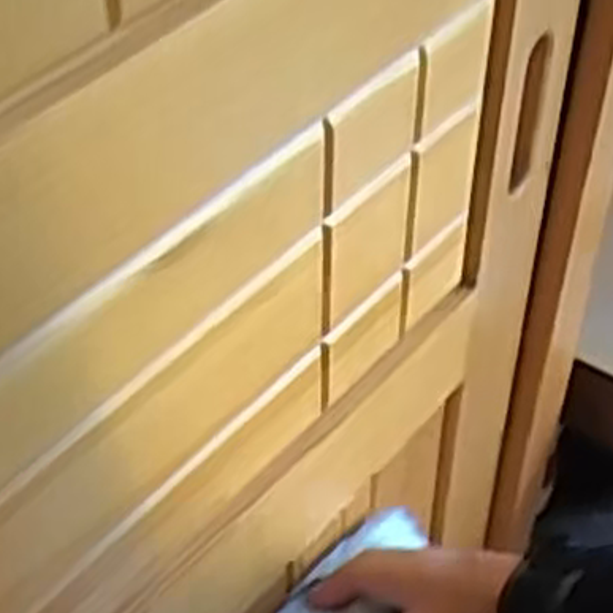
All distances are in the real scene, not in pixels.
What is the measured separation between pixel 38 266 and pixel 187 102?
78mm

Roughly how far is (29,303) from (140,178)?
0.060m

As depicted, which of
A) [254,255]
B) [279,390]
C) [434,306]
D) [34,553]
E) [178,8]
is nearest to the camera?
[178,8]

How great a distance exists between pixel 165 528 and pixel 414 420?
23.4 cm

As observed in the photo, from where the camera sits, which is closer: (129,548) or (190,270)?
(190,270)

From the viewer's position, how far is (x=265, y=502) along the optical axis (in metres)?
0.606

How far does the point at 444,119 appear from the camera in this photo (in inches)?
23.29

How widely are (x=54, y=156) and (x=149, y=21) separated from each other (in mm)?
59

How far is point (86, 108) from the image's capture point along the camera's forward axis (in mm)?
363

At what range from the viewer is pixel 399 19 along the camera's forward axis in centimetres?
51.1

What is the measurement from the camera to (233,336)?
514 mm

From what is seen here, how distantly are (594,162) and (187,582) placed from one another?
0.377 metres

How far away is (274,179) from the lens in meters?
0.484

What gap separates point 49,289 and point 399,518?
38.5 cm

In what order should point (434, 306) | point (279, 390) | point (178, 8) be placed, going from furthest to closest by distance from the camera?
1. point (434, 306)
2. point (279, 390)
3. point (178, 8)

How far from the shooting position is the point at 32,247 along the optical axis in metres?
0.372

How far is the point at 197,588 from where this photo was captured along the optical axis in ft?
1.909

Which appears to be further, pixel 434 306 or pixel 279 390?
pixel 434 306

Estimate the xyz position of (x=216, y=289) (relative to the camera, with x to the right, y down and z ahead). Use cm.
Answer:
(-3.7, -0.7, 48.3)

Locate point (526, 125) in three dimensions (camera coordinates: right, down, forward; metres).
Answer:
(0.121, -0.100, 0.682)

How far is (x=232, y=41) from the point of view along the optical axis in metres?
0.411

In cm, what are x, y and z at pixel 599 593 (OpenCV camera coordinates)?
(12.9, 12.8, 53.5)
